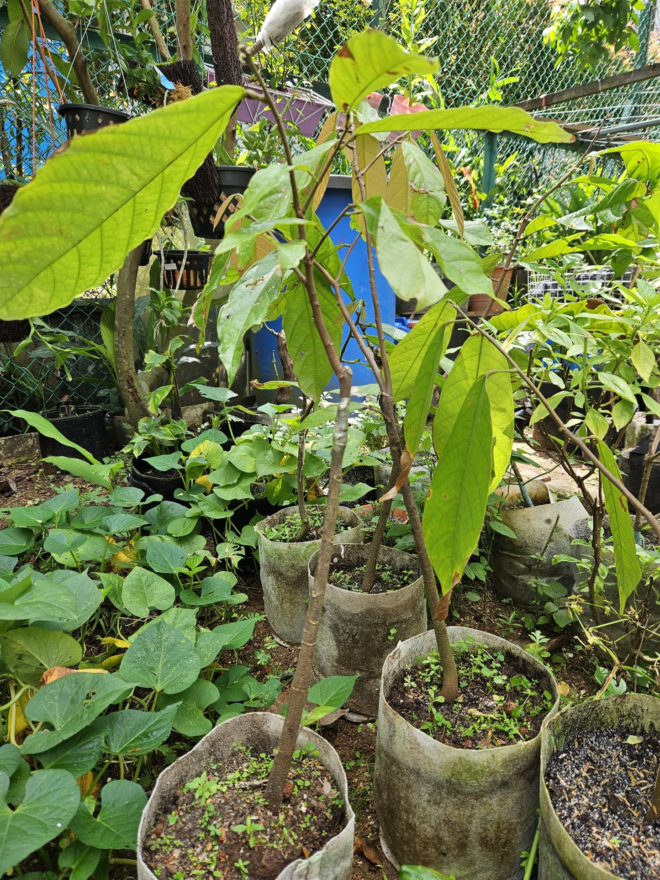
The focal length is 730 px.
- the green leaf at (460, 487) tip-to-tip length: 0.3 metres.
- the blue barrel physical width: 0.6 metres.
- 3D dist the black mesh basket pot at (209, 212) to the green leaf at (460, 487): 1.7 metres.
- est. length of the blue barrel: 1.0 metres.
- longest side of the hanging black pot at (89, 117): 0.2 metres.
- the green leaf at (460, 487) vs the black mesh basket pot at (209, 212) farther: The black mesh basket pot.
